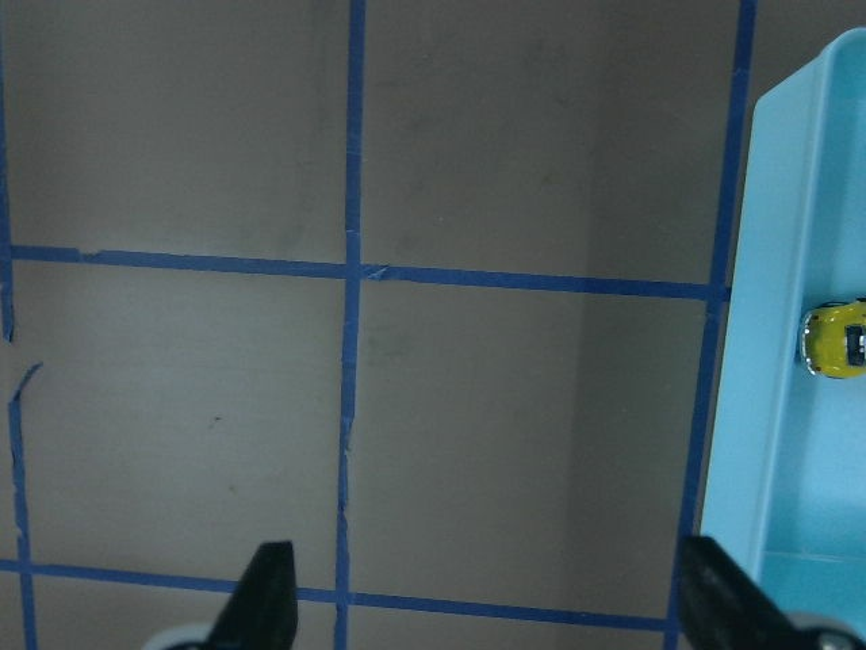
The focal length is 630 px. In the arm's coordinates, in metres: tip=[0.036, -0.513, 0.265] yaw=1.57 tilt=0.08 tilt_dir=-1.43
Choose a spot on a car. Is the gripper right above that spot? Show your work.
Car: pixel (834, 325)
Spot straight below the gripper: (485, 369)
Offset right in the image ≈ 0.212 m
Offset up in the image ≈ 0.030 m
Image right, in the arm's axes = (cos(yaw), sin(yaw)) = (cos(1.57), sin(1.57)) = (0.001, 1.000)
Image up, in the arm's axes = (-sin(yaw), cos(yaw)) = (-1.000, 0.001)
Move = offset right * image right + offset up * image up = 0.212 * (0.001, 1.000) + 0.030 * (-1.000, 0.001) = (-0.030, 0.212) m
Goal = tip + move = (0.036, -0.513) + (-0.030, 0.212) = (0.006, -0.301) m
Length of the move = sqrt((-0.030)^2 + 0.212^2) = 0.214 m
Lined up (within 0.02 m)? 0.214 >= 0.02, so no
